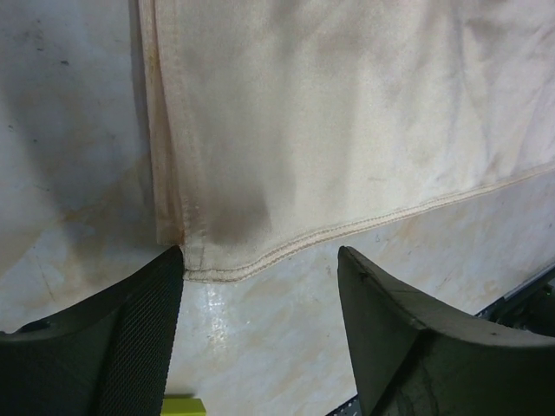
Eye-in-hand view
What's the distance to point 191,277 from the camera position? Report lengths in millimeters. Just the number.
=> 160
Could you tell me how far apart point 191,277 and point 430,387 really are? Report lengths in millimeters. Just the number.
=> 112
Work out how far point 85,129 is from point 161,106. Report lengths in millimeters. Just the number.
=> 25
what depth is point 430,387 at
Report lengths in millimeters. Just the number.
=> 69
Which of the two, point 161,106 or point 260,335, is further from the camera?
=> point 260,335
